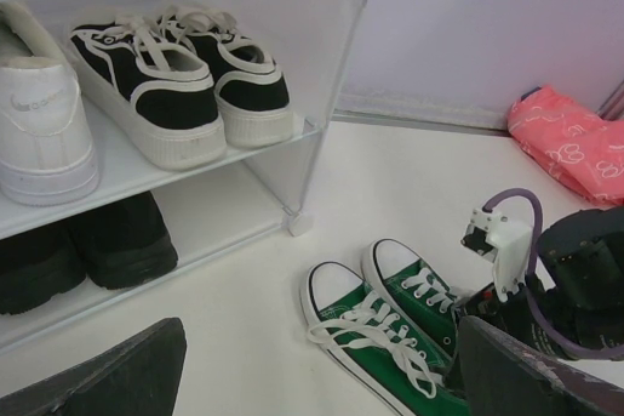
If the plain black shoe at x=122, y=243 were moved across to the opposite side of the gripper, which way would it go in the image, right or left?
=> right
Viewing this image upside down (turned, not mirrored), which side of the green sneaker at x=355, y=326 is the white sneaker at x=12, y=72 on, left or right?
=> right
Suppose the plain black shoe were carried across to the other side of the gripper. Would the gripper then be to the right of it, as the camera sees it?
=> no
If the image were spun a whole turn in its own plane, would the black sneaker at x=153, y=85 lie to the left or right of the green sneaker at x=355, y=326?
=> left
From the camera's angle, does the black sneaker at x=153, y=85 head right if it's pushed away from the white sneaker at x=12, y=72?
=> yes
